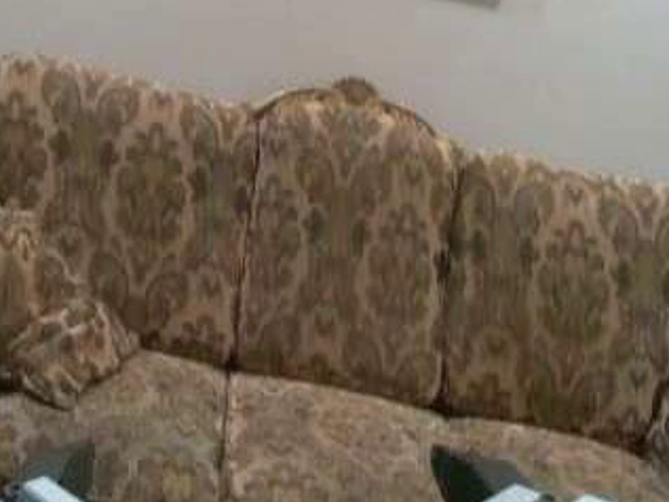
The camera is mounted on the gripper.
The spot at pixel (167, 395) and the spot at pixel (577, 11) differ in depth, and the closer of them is the spot at pixel (167, 395).
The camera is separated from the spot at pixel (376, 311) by 6.2 ft.
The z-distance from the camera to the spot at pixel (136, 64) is 6.7 ft.
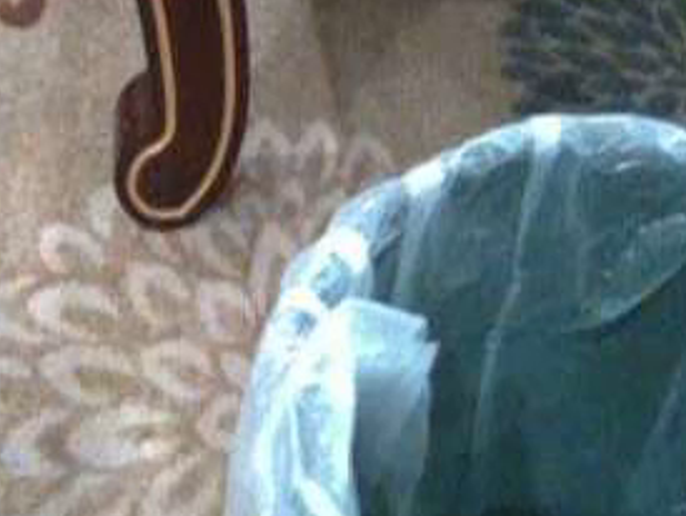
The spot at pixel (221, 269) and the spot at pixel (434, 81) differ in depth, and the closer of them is the spot at pixel (221, 269).
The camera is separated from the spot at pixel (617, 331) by 1.0 ft.
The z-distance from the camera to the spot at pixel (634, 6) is 2.8 ft.
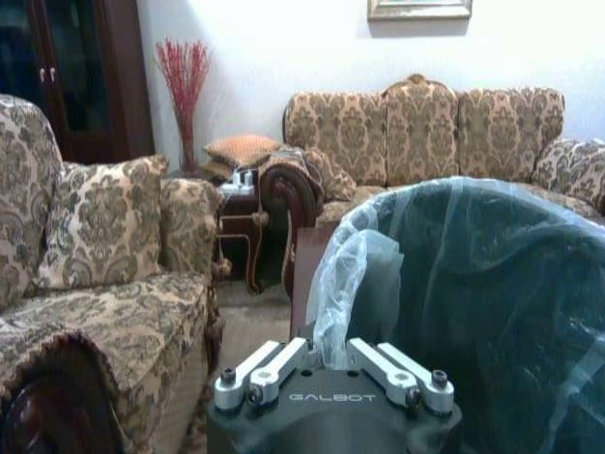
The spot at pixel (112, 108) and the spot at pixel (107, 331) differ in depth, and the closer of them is the spot at pixel (107, 331).
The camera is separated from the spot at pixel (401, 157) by 7.9 ft.
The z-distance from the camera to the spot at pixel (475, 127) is 7.7 ft.
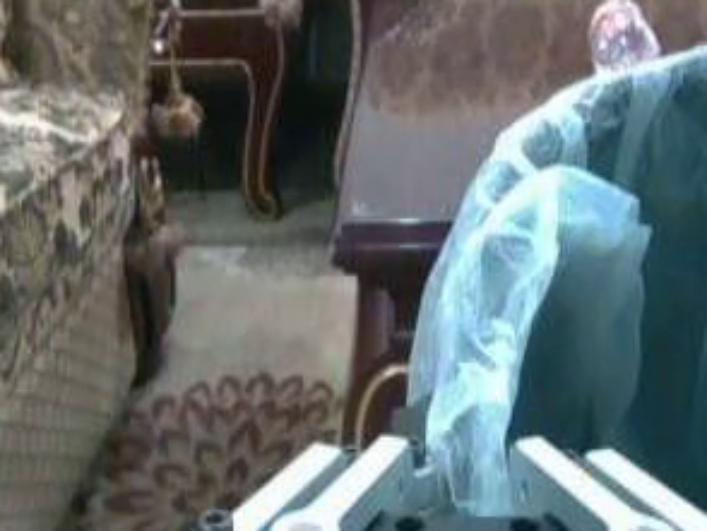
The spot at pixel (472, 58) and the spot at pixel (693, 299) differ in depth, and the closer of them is the spot at pixel (693, 299).
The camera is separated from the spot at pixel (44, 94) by 3.8 ft.
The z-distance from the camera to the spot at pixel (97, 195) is 3.5 ft.
